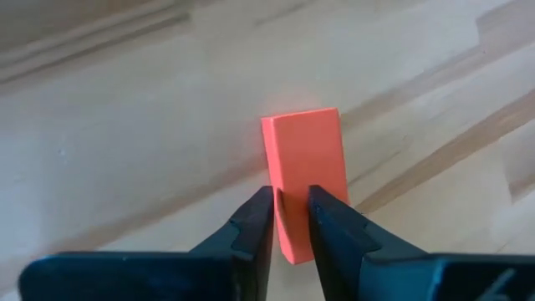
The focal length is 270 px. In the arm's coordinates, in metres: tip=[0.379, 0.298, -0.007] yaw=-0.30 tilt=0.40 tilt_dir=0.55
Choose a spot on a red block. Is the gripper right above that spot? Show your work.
Red block: pixel (305, 167)
Going straight down, the gripper lands at: (294, 200)
Error right in the image ≈ 0.001 m
Error up in the image ≈ 0.014 m
Image right, in the arm's axes = (cos(yaw), sin(yaw)) = (cos(-0.30), sin(-0.30)) = (0.955, -0.296)
Image up, in the arm's axes = (-sin(yaw), cos(yaw)) = (0.296, 0.955)
Move = error right × image right + error up × image up = 0.001 × (0.955, -0.296) + 0.014 × (0.296, 0.955) = (0.005, 0.013) m
Target = tip + move = (0.379, 0.298) + (0.005, 0.013) = (0.384, 0.311) m
Distance to move = √(0.005² + 0.013²) = 0.014 m
Lined up (within 0.02 m)? 0.014 < 0.02, so yes
